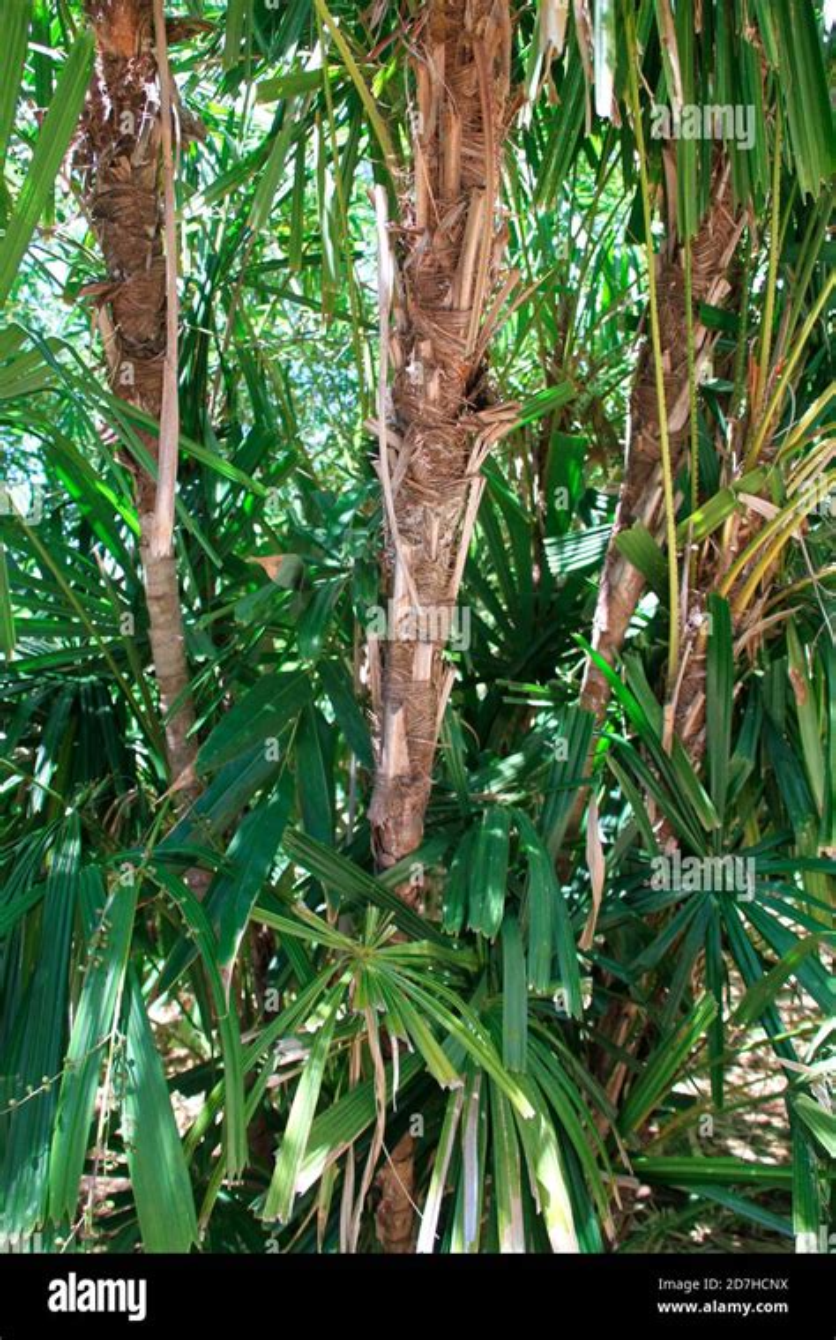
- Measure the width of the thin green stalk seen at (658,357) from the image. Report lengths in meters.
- 0.007 meters
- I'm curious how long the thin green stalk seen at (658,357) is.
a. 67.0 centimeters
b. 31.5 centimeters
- a. 67.0 centimeters
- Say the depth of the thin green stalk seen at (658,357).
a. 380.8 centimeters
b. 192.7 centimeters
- b. 192.7 centimeters
